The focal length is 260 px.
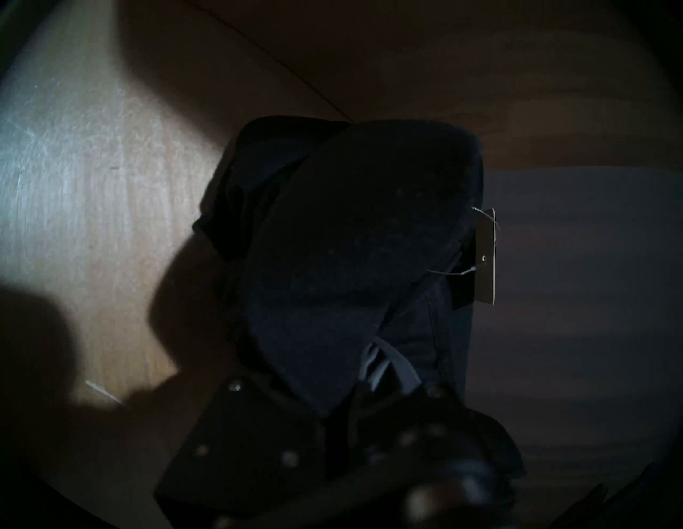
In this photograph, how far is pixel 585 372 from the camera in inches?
24.45

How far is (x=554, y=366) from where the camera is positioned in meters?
0.66

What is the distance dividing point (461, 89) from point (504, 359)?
835 millimetres

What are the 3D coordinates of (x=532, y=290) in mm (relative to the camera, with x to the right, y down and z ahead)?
(555, 80, 683)

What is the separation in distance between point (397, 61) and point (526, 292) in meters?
0.79

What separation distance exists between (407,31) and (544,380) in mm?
949

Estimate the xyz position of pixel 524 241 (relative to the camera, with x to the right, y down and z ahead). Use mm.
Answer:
(528, -58, 682)

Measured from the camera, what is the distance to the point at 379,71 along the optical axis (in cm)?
12.7

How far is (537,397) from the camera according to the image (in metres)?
0.69

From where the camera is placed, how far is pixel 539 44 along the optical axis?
87 millimetres

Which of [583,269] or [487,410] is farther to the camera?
[487,410]

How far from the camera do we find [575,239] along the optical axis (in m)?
0.62

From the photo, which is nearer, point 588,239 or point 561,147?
point 561,147

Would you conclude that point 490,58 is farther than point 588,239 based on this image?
No

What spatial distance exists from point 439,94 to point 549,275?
0.75m

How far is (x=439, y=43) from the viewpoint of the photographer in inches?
3.95

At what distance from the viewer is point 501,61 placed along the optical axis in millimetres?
106
